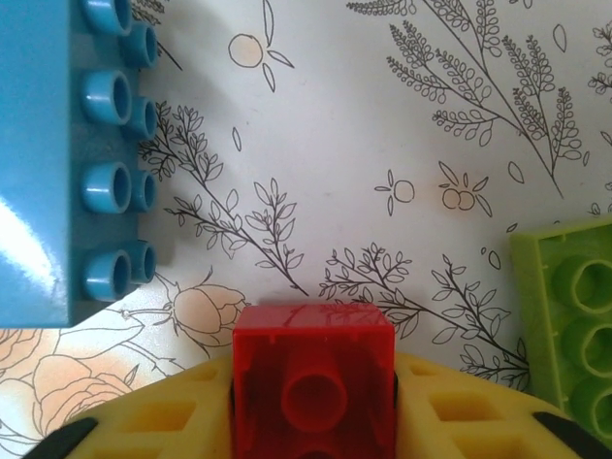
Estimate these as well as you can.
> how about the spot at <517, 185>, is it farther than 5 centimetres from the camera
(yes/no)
yes
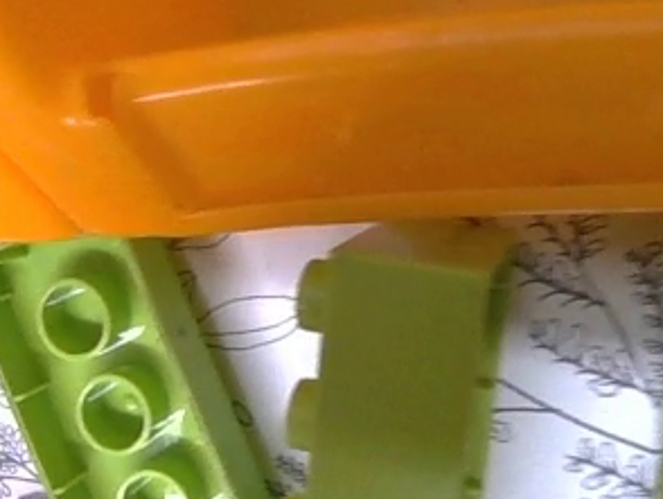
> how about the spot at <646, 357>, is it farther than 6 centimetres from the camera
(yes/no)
yes
